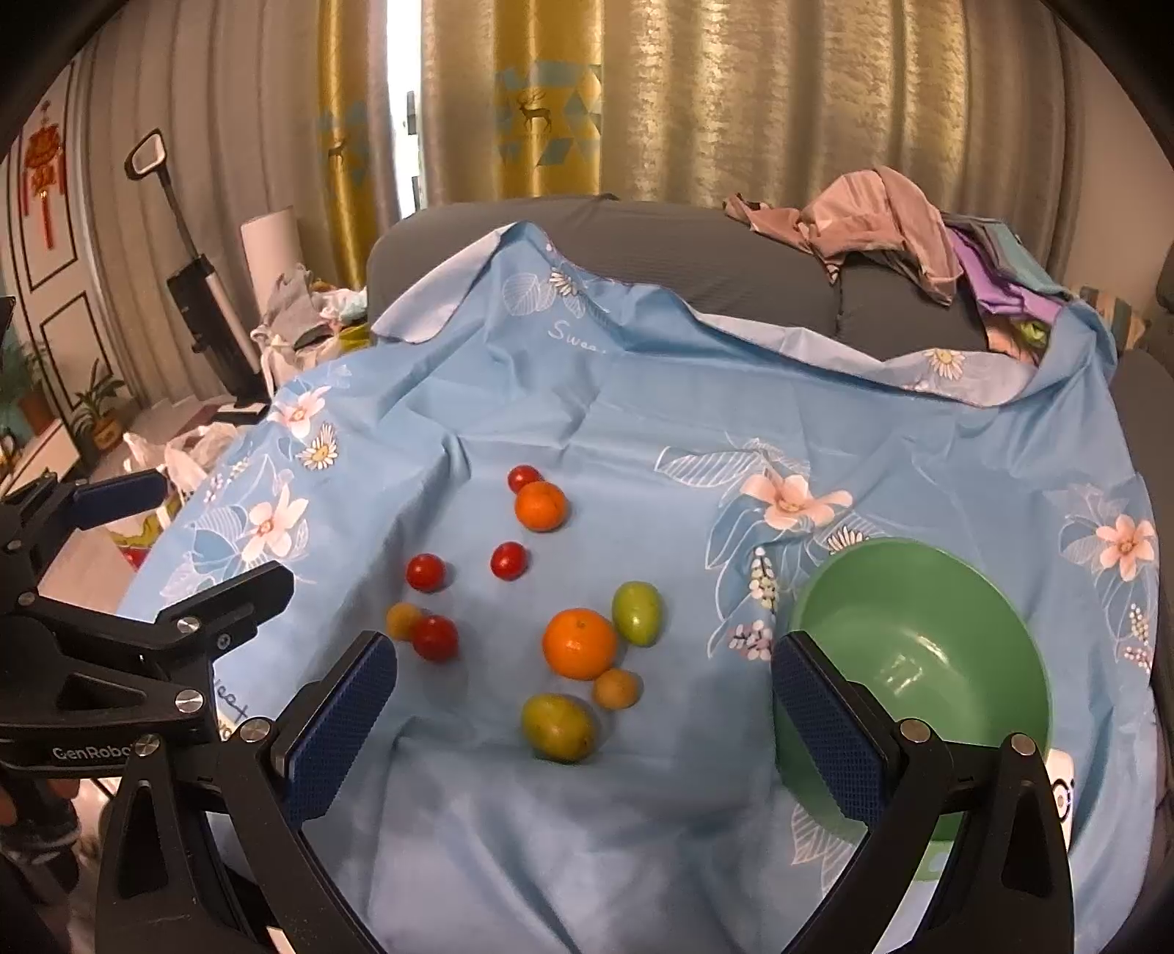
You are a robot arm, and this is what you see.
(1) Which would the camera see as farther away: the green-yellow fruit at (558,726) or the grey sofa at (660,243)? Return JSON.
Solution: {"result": "grey sofa"}
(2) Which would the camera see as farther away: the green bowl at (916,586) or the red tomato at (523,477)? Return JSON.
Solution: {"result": "red tomato"}
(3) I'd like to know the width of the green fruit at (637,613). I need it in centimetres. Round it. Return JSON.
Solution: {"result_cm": 3}
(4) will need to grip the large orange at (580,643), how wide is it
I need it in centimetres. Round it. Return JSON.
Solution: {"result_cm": 5}
